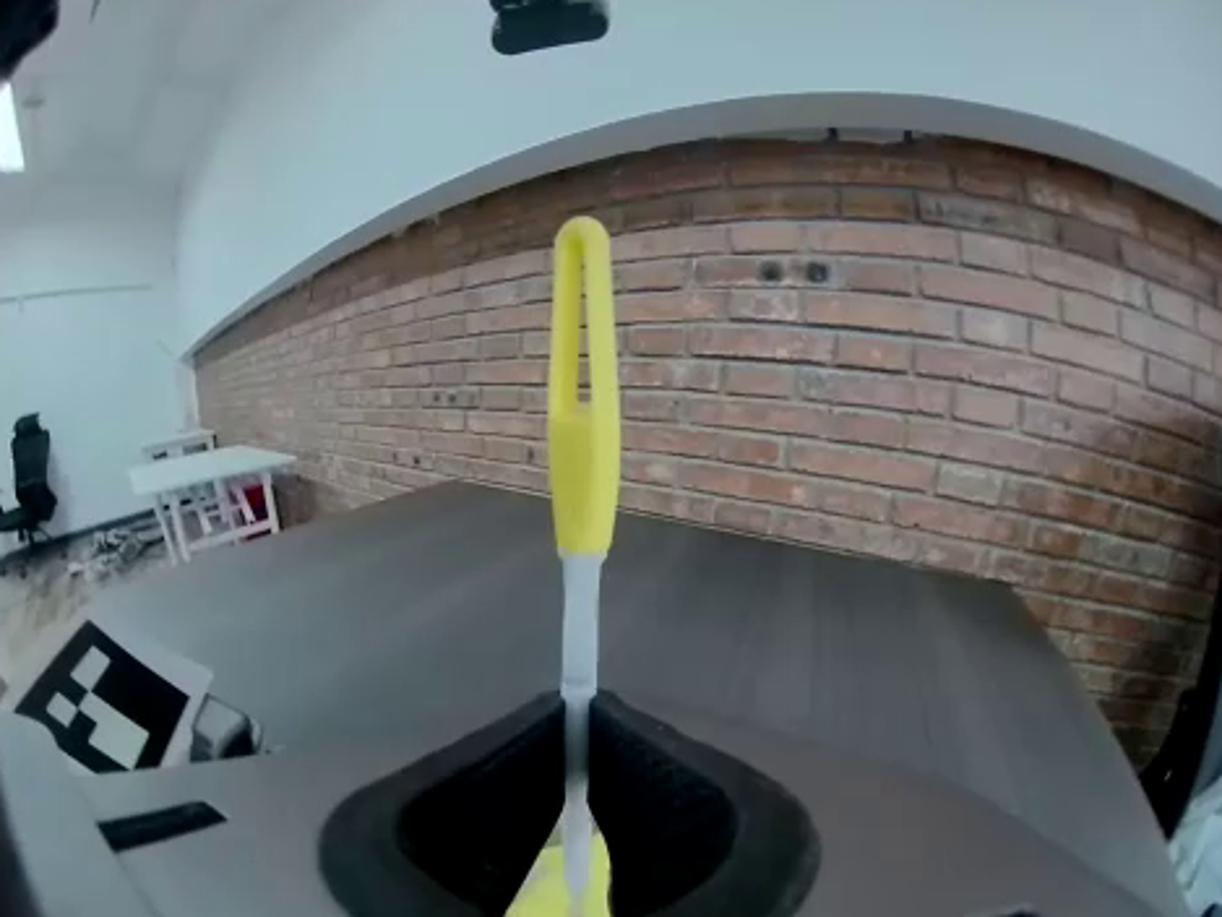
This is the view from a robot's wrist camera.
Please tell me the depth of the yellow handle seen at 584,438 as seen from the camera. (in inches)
It's roughly 4.0 in from the lens.
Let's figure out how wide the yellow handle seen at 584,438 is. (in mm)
It's about 17 mm across.
